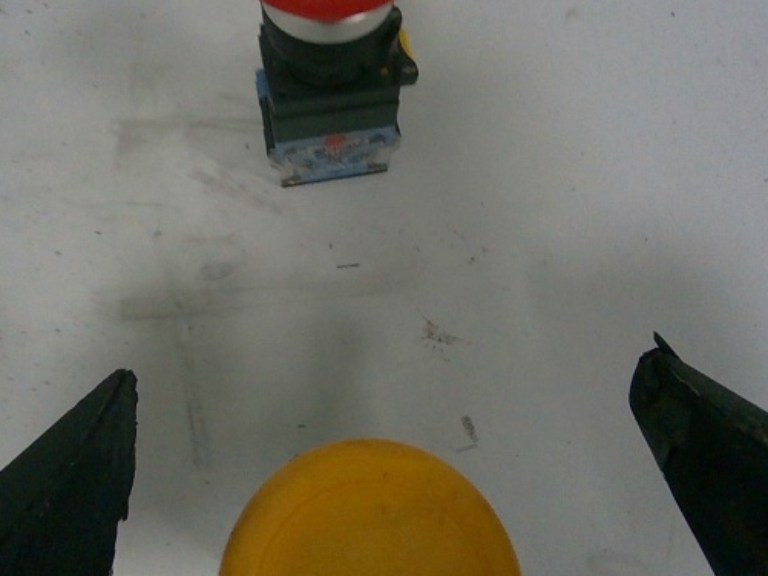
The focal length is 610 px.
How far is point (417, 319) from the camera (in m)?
0.16
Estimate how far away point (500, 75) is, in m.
0.19
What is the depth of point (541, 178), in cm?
17.9
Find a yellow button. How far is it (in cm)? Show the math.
Pixel: (371, 517)
Edge pixels: (239, 517), (497, 517)
Size in the image = 497 - 239 = 258 px
True size ≈ 3.3 cm
Depth = focal length * true size / size in the image = 610 * 3.3 / 258 = 7.8 cm
